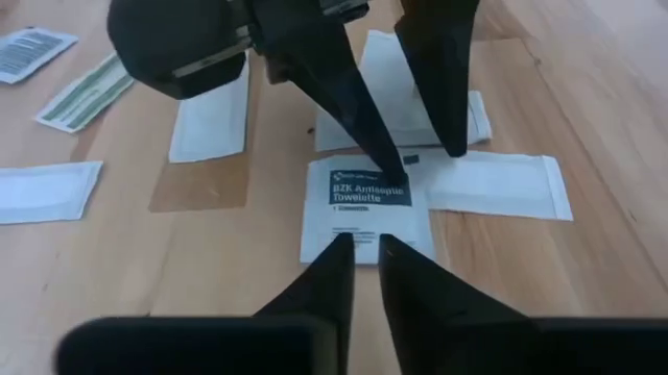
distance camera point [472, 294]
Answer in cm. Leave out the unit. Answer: 6.7
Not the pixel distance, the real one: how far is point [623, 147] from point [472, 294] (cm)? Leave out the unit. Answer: 15.3
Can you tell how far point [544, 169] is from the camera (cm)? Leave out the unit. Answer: 15.9
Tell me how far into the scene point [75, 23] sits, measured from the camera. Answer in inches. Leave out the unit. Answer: 9.8
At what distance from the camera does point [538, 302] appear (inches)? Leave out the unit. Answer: 5.0
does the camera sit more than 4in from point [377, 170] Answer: Yes
